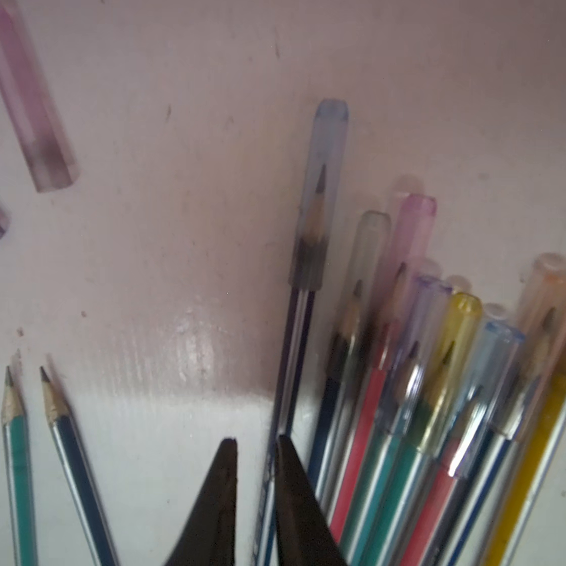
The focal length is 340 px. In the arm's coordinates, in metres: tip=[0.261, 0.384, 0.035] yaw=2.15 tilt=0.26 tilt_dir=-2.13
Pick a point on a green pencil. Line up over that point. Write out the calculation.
Green pencil: pixel (13, 413)
Where the gripper would land: (269, 403)
Gap right in the picture ≈ -0.096 m
Gap up in the picture ≈ -0.009 m
Picture right, in the arm's axes = (cos(yaw), sin(yaw)) = (cos(2.15), sin(2.15)) = (-0.547, 0.837)
Picture up, in the arm's axes = (-sin(yaw), cos(yaw)) = (-0.837, -0.547)
Move = gap right × picture right + gap up × picture up = -0.096 × (-0.547, 0.837) + (-0.009) × (-0.837, -0.547) = (0.060, -0.075) m
Target = tip + move = (0.261, 0.384) + (0.060, -0.075) = (0.321, 0.309) m
Distance to move = √(0.060² + (-0.075)²) = 0.096 m
Lined up before the move (within 0.02 m)? 0.096 ≥ 0.02, so no
